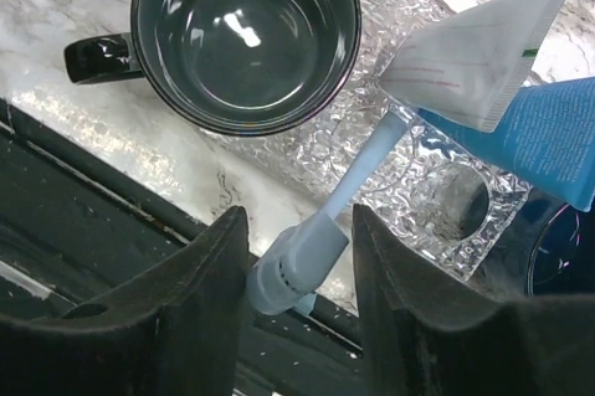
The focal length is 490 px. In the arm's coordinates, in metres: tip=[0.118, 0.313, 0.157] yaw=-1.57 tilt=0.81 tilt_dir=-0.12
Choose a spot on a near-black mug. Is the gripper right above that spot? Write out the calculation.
Near-black mug: at (245, 34)
Spot straight below the gripper: (281, 172)
Gap right in the image ~ -0.019 m
Gap up in the image ~ 0.078 m
Image right, in the arm's axes = (cos(yaw), sin(yaw)) = (cos(-1.57), sin(-1.57)) = (0.001, -1.000)
Image up, in the arm's axes = (-sin(yaw), cos(yaw)) = (1.000, 0.001)
Move = gap right * image right + gap up * image up = -0.019 * (0.001, -1.000) + 0.078 * (1.000, 0.001) = (0.078, 0.019) m
New position = tip + move = (0.118, 0.313) + (0.078, 0.019) = (0.196, 0.332) m
Distance to move = sqrt(0.078**2 + 0.019**2) = 0.080 m
Lined up (within 0.02 m)? 0.080 >= 0.02, so no
